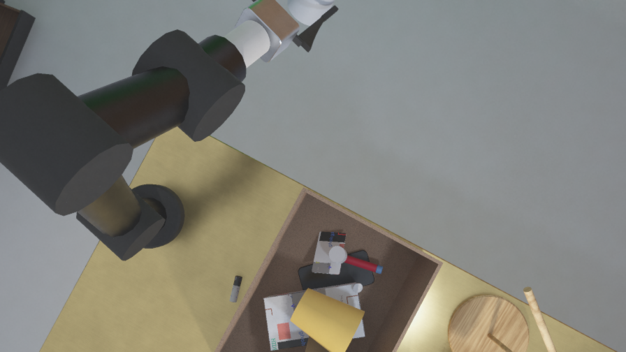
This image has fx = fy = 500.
Compute the depth of the card near (323, 251) in camera coordinates. Give it in m. No need to be exact. Tell me briefly.
I'd say 0.97 m.
Compute the depth of the battery near (235, 288) in camera coordinates. Give it in m. No need to be exact. Tell me briefly.
I'd say 0.98 m.
Compute the depth of pixel (471, 86) in camera coordinates. Give it in m. No need to be exact. Tell me briefly.
I'd say 1.77 m.
Compute the depth of pixel (410, 315) in camera coordinates. Give it in m. No need to be exact. Tell me briefly.
I'd say 0.83 m.
